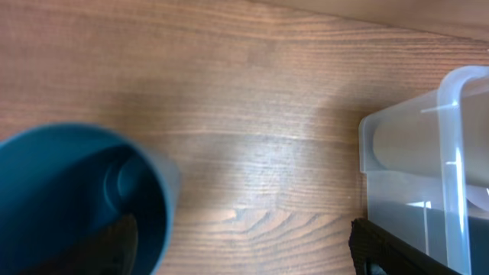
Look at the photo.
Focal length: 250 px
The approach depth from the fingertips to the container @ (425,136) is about 11.8 centimeters.
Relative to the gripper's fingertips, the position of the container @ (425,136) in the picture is higher.
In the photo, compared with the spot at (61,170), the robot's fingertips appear lower.
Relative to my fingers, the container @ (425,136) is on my right.
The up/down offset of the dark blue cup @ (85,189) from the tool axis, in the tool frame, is 5.7 centimeters down.
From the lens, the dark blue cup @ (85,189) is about 20.5 centimeters away.
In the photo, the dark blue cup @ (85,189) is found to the left of the gripper.
